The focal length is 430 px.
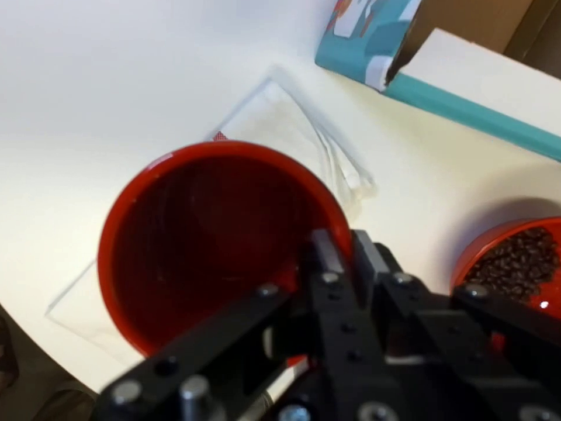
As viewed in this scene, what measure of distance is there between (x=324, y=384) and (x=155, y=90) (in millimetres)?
335

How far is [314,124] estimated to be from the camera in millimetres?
400

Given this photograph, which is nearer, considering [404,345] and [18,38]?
[404,345]

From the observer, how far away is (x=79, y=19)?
34.0 centimetres

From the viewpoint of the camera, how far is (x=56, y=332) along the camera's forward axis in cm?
46.8

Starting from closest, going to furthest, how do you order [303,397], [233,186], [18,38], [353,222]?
[303,397], [233,186], [18,38], [353,222]

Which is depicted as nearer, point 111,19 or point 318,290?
point 318,290

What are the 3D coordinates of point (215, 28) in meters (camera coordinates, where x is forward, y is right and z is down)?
(0.356, -0.054, -0.152)

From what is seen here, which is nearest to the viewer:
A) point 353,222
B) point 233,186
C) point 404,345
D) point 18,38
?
point 404,345

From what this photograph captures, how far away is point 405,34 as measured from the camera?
200mm

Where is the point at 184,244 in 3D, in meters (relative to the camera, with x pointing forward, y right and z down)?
(0.220, -0.050, 0.018)

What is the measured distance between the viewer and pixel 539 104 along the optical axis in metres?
0.214

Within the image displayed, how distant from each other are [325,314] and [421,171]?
359 millimetres

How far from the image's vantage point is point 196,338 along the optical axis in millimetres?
99

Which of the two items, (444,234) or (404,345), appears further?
(444,234)

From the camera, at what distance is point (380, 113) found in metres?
0.400

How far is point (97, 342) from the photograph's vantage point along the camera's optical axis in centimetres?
47.6

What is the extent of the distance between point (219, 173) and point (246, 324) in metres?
0.119

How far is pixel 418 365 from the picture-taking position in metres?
0.099

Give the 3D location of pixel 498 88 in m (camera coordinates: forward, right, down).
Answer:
(0.211, 0.104, -0.059)

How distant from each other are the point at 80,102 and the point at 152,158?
0.076 metres

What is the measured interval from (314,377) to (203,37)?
329 millimetres

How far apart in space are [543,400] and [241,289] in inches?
6.46
